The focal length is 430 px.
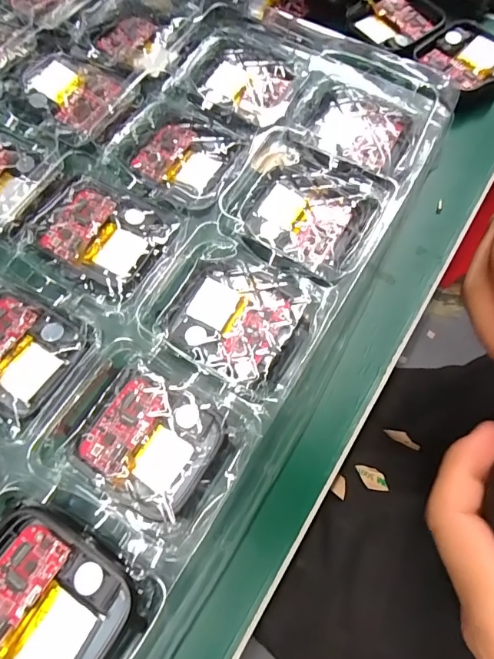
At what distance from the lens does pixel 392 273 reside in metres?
0.170

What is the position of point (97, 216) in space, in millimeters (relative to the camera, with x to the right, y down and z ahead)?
(-57, -42, 164)

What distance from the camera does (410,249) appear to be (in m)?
0.175

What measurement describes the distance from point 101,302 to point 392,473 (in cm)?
18.8

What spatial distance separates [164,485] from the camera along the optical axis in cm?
13.0

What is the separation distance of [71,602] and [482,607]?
12.9 cm

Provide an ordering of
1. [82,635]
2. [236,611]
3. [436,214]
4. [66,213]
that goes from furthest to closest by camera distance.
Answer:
[436,214] → [66,213] → [236,611] → [82,635]

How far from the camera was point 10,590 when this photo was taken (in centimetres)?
10.9

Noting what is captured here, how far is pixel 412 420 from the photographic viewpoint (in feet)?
0.998

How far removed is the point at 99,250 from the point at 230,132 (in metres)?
0.071

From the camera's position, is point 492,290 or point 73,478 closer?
point 73,478

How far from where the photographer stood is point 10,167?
17.4 centimetres

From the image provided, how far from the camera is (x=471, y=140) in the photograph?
20.0cm

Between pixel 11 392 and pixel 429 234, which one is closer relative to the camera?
pixel 11 392

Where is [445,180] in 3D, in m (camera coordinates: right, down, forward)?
(0.085, -0.064, 0.188)

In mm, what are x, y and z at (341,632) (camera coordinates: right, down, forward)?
(46, 147, 208)

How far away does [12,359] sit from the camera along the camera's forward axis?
0.476 ft

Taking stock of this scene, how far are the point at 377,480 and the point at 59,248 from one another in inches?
7.62

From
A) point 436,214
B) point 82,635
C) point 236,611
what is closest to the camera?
point 82,635

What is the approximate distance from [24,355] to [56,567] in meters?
0.068

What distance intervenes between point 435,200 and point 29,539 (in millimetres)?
189

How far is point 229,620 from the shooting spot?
12.7 cm

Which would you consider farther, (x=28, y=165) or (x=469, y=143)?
(x=469, y=143)
